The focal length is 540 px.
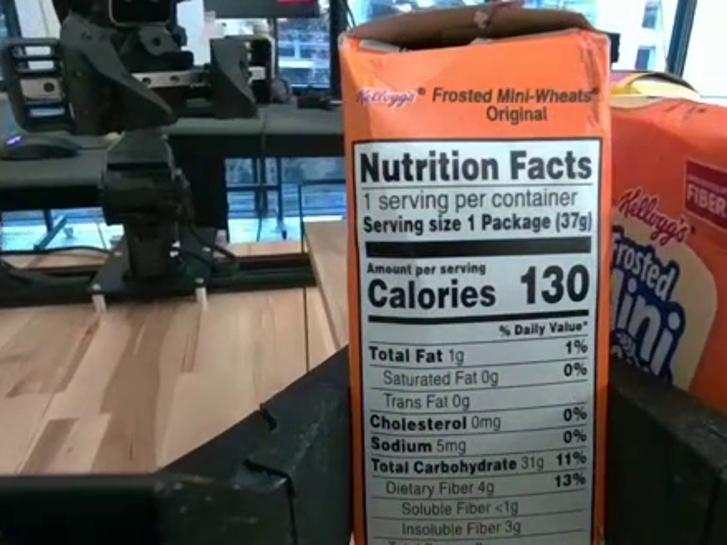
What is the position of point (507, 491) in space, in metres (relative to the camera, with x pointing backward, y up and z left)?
(-0.079, -0.033, -0.022)

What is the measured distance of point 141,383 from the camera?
19.40 inches

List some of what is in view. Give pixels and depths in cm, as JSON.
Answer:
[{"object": "narrow nutrition panel", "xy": [472, 383], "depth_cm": 7.8}]

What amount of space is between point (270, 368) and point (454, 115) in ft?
1.524

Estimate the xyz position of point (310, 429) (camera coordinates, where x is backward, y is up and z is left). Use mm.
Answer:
(-71, -20, 7)

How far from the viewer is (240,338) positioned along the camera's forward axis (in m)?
0.567

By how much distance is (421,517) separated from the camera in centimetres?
8.1

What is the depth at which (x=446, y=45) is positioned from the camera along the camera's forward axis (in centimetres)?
7.9

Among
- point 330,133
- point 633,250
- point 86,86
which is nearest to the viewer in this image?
point 633,250

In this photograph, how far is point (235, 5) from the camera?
3.826ft

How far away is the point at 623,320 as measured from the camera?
0.101m

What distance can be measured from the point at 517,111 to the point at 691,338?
0.048 meters

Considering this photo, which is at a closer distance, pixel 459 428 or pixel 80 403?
pixel 459 428

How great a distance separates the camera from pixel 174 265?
661 mm

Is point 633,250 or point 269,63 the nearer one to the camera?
point 633,250

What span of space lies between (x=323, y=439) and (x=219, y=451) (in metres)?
0.014

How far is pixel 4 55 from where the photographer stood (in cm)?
36.1
